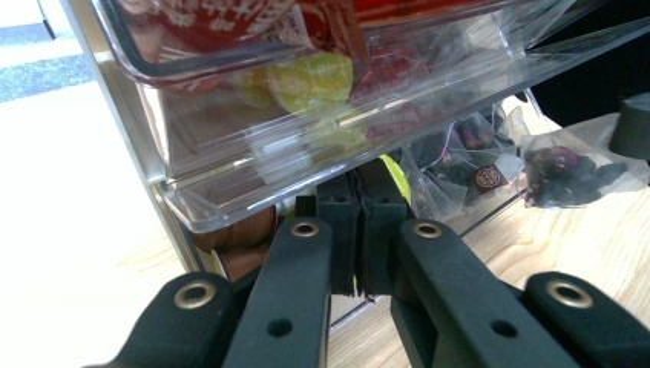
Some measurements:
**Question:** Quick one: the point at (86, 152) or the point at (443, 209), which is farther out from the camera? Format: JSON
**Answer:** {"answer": "point at (86, 152)"}

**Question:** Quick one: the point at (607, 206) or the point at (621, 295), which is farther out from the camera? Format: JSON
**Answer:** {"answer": "point at (607, 206)"}

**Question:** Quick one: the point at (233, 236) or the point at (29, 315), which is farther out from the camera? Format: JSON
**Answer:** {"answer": "point at (29, 315)"}

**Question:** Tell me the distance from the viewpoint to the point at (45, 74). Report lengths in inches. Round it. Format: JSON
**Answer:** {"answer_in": 51}

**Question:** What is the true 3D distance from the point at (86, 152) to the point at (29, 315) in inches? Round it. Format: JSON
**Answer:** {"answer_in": 5}

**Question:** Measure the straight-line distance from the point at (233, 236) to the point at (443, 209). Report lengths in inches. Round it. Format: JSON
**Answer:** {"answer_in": 5}

